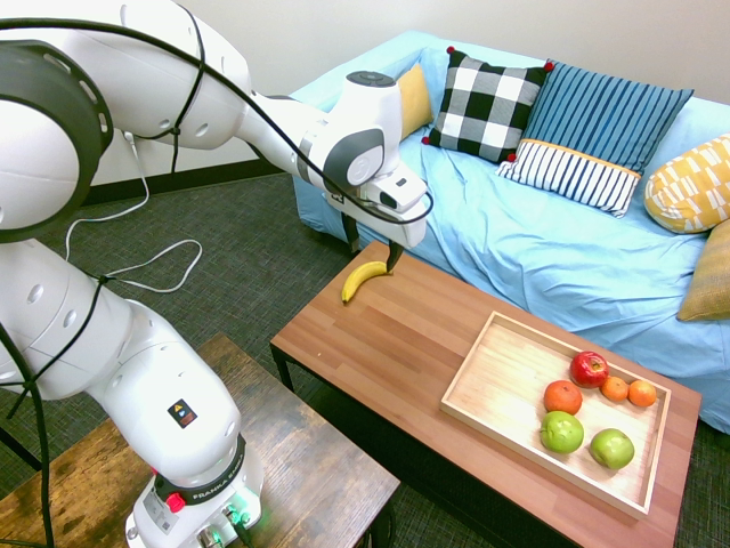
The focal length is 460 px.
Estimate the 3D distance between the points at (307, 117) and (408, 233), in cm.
23.8
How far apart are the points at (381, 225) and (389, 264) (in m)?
0.094
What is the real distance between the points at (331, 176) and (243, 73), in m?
0.217
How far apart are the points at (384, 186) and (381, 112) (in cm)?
12.2
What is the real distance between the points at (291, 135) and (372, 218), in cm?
22.1
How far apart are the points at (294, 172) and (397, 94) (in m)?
0.178
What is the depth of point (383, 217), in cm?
76.7
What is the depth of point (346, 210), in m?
0.826
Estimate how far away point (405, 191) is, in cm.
71.2
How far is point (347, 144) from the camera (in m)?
0.593
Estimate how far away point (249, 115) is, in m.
0.406
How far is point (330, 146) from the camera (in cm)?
59.6
